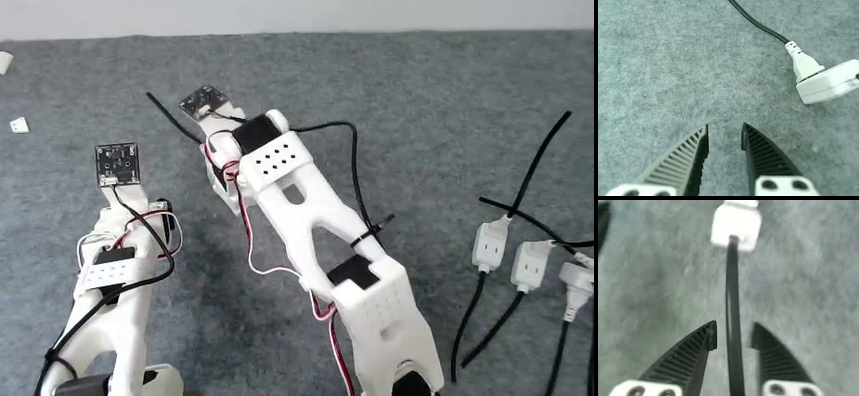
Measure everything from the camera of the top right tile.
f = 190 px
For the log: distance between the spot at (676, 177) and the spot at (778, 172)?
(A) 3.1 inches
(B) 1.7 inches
(B)
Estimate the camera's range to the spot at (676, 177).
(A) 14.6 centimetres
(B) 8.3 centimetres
(B)
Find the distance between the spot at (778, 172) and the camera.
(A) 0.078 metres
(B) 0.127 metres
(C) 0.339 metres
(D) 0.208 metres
(A)
